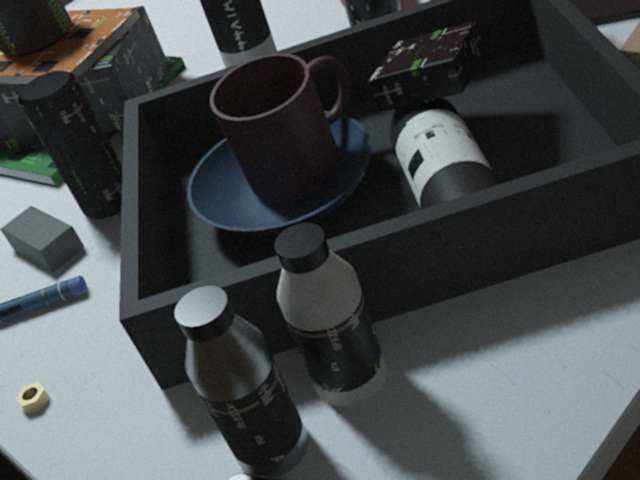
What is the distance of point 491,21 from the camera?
0.79 m

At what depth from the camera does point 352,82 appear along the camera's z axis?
2.647 ft

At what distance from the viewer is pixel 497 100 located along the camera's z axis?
76.3cm

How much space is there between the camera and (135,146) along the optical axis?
726 millimetres

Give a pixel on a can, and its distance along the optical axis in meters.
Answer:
(75, 142), 0.736 meters

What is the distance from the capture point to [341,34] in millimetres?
779

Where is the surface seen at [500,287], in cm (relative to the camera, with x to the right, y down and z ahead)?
(12.7, 3.3, 59.7)

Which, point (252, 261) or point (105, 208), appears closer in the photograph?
point (252, 261)

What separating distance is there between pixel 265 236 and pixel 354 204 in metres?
0.08

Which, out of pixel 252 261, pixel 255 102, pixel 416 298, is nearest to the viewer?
pixel 416 298

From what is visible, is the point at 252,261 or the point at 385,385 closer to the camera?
the point at 385,385

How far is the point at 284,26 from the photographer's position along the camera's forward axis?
99.4cm

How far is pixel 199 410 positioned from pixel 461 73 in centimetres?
32.1

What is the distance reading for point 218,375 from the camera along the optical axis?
468 millimetres

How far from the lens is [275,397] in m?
0.49

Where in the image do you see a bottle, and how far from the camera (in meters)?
[328,318], 0.501 meters

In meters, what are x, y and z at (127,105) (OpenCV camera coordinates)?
(-0.179, -0.125, 0.786)

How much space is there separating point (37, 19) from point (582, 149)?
0.54 metres

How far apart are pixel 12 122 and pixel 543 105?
21.21 inches
